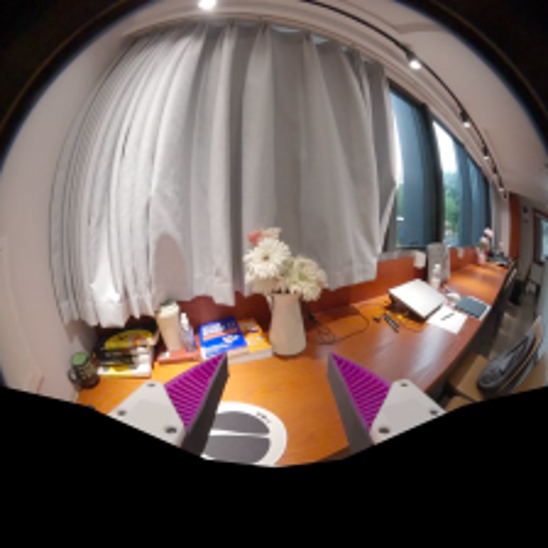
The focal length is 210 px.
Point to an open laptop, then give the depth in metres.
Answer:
(422, 299), 0.862 metres

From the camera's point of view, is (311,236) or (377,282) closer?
(311,236)

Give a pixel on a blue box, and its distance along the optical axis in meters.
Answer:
(221, 336), 0.689 meters

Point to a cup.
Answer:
(172,326)

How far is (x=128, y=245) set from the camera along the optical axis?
47.1cm

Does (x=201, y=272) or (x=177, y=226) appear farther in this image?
(x=201, y=272)

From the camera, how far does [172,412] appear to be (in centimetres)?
7.4

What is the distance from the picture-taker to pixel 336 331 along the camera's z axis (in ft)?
2.588

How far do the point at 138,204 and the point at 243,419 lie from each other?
23.86 inches

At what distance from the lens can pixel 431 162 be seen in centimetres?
112.8

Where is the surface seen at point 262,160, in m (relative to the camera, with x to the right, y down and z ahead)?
(-0.036, -0.355, 0.607)

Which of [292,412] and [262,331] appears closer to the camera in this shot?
[292,412]

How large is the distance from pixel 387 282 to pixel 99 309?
1295 mm

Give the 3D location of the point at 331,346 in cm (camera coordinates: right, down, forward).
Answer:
(19.9, 25.4, 69.9)

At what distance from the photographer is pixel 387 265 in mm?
1056

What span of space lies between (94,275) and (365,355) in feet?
2.849

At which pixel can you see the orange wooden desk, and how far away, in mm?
(289, 387), 524 mm

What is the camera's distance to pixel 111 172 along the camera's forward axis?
40.8 centimetres

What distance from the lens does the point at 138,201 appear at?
0.464m

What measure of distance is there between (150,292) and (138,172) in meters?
0.341

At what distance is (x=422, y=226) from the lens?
50.29 inches
